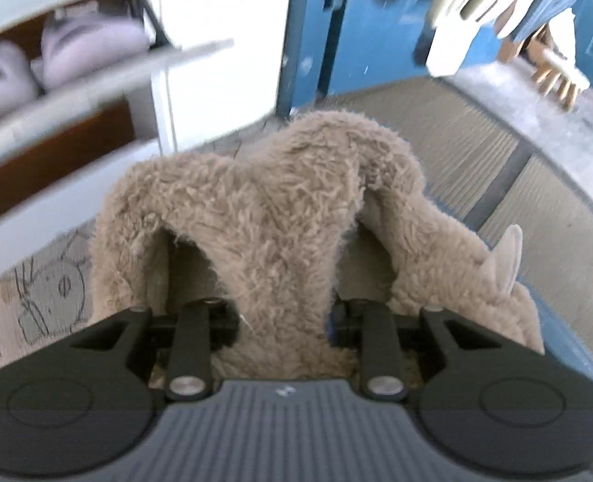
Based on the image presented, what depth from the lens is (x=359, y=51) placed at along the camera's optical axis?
568 mm

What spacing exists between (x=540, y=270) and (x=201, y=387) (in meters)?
0.665

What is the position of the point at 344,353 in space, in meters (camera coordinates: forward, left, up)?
(0.098, -0.015, -0.035)

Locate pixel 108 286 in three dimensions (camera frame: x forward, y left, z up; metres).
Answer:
(0.096, 0.060, -0.016)

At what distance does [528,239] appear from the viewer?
1.836 feet

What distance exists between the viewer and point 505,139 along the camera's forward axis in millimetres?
756

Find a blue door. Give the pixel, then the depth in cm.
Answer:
[375, 17], 51.3 cm

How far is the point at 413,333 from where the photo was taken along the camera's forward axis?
0.294 ft

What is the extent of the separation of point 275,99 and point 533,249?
578mm

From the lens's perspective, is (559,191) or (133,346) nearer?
(133,346)

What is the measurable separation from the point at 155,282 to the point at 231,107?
46.8 centimetres

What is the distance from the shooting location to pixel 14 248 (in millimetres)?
333

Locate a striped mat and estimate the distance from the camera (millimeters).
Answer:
(488,145), 718 millimeters

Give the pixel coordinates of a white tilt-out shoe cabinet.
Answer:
[72,105]

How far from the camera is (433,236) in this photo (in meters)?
0.114

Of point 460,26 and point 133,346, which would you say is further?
point 460,26

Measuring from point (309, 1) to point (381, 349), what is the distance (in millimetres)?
497

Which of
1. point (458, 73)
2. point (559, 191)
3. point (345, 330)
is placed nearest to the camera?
point (345, 330)

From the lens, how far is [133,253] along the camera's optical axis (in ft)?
0.326

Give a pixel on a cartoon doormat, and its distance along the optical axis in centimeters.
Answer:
(12, 314), 31.5 centimeters

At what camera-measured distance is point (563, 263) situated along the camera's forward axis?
539 millimetres
